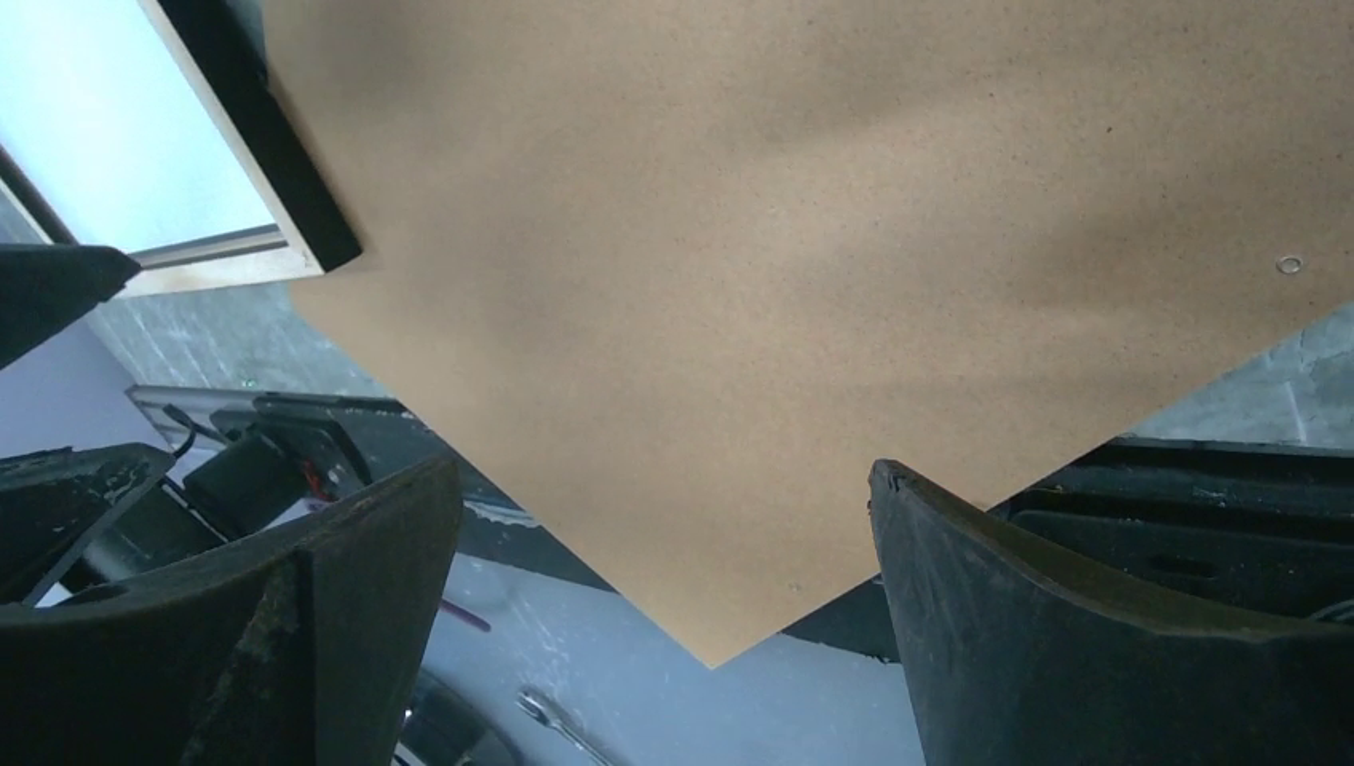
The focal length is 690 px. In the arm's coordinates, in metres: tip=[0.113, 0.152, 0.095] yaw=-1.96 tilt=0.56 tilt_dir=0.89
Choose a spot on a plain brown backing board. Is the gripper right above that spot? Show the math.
Plain brown backing board: pixel (792, 238)
Going straight down, the gripper lands at: (812, 291)
Error right in the picture ≈ -0.007 m
Error up in the picture ≈ 0.014 m
Picture right, in the arm's axes = (cos(yaw), sin(yaw)) = (cos(-1.96), sin(-1.96)) = (-0.379, -0.925)
Picture up, in the arm's axes = (-sin(yaw), cos(yaw)) = (0.925, -0.379)
Move = error right × picture right + error up × picture up = -0.007 × (-0.379, -0.925) + 0.014 × (0.925, -0.379) = (0.016, 0.001) m
Goal = tip + move = (0.113, 0.152) + (0.016, 0.001) = (0.129, 0.153) m
Length of the move = √(0.016² + 0.001²) = 0.016 m
Lined up (within 0.02 m)? 0.016 < 0.02, so yes
